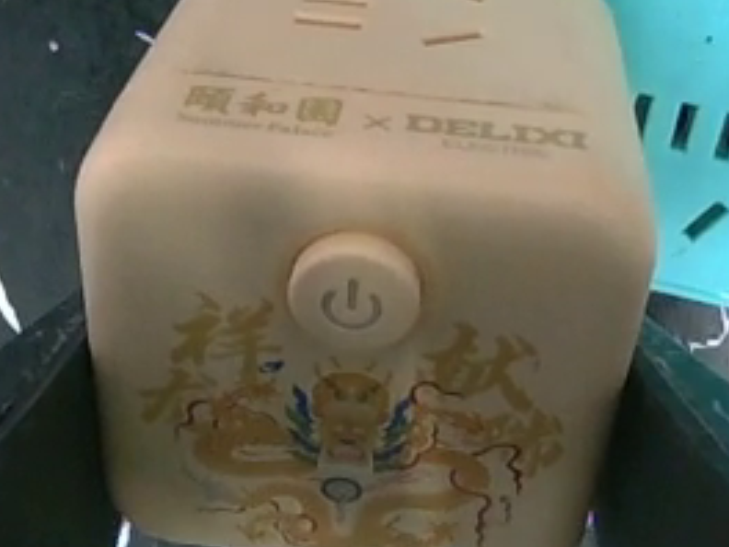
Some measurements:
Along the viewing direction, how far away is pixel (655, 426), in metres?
Approximately 0.110 m
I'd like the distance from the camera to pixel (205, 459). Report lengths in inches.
Approximately 4.6 in
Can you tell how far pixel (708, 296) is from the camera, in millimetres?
Approximately 162 mm
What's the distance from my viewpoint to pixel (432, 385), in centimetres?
Approximately 10.8 cm
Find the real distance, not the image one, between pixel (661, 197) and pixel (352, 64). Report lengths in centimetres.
Approximately 6.4 cm
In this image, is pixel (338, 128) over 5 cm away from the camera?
Yes
